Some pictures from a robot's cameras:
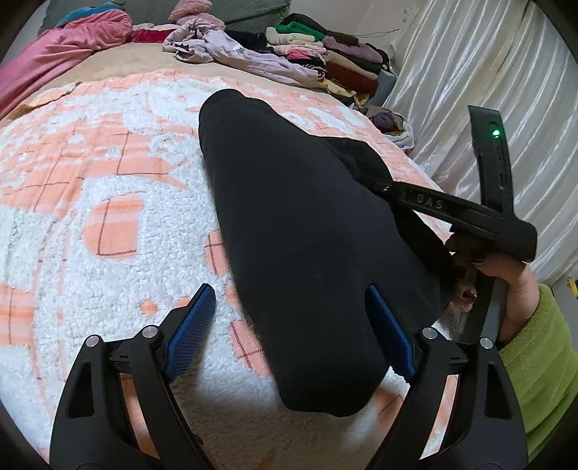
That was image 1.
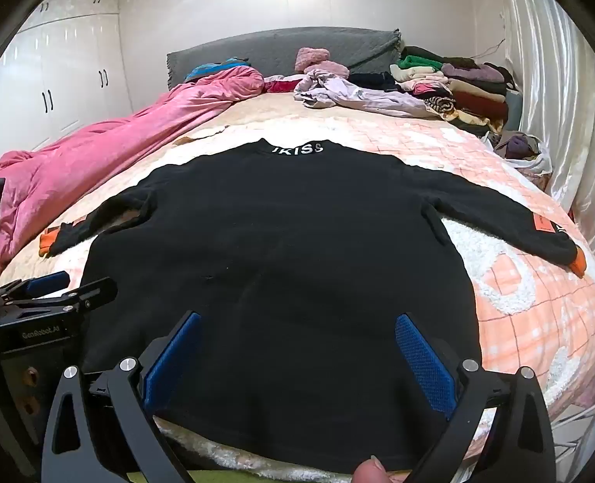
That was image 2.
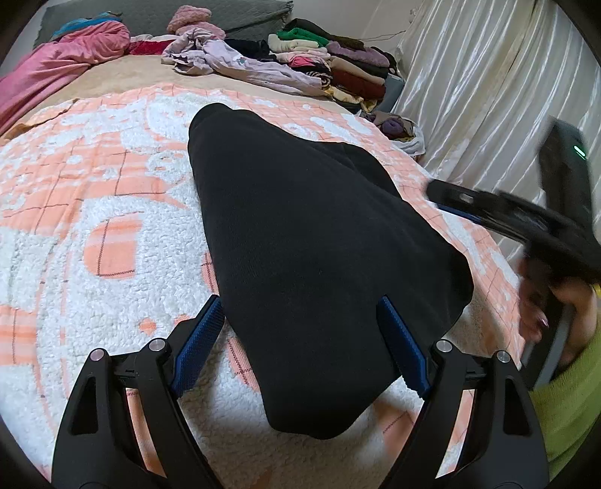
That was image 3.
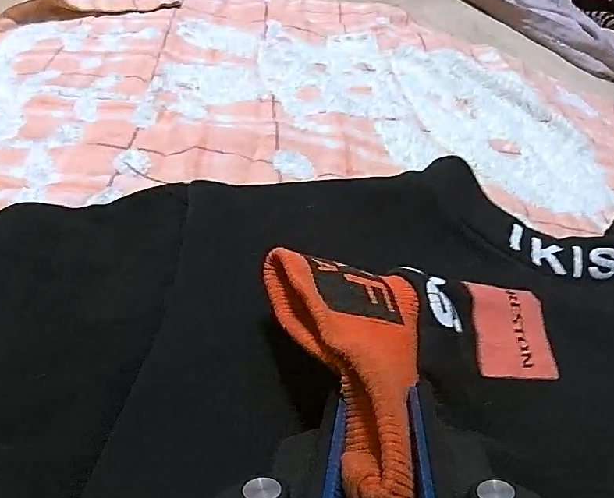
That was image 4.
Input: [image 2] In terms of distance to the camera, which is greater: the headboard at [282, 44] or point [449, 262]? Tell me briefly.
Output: The headboard at [282, 44], I'd say.
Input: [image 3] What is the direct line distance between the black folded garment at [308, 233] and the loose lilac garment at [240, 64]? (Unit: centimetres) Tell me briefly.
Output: I'd say 84.5 cm.
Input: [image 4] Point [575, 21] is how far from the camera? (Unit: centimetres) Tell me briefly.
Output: About 66.4 cm.
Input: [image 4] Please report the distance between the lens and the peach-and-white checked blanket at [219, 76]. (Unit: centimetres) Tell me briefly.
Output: 29.4 cm, roughly.
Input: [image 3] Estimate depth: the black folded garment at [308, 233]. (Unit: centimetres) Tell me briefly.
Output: I'd say 11.8 cm.
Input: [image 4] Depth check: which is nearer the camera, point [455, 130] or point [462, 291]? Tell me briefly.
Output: Pretty sure it's point [462, 291].
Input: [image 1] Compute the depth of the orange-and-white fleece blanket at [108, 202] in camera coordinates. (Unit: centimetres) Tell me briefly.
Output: Its depth is about 12.2 cm.
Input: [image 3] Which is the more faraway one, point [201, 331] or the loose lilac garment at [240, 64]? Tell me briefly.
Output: the loose lilac garment at [240, 64]
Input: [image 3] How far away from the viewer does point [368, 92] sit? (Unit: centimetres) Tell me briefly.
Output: Close to 148.4 cm.
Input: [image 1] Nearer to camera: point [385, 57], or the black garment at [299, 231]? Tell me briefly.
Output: The black garment at [299, 231] is the nearer one.
